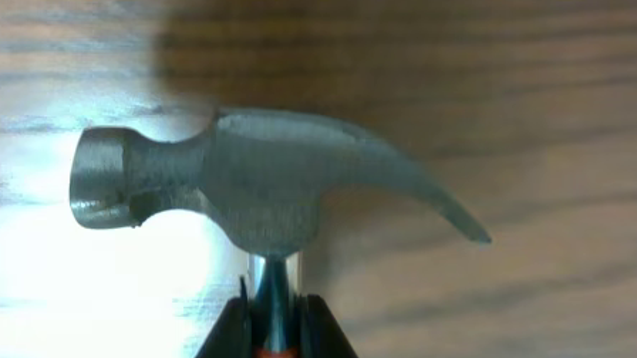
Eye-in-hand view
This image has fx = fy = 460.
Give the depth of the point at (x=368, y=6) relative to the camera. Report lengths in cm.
9.5 cm
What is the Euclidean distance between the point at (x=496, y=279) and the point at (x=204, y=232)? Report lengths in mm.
79 mm
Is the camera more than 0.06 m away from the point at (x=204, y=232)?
Yes
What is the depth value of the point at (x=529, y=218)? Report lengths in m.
0.123 m
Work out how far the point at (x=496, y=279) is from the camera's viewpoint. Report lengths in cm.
13.0 cm
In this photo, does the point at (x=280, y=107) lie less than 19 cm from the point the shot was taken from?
Yes
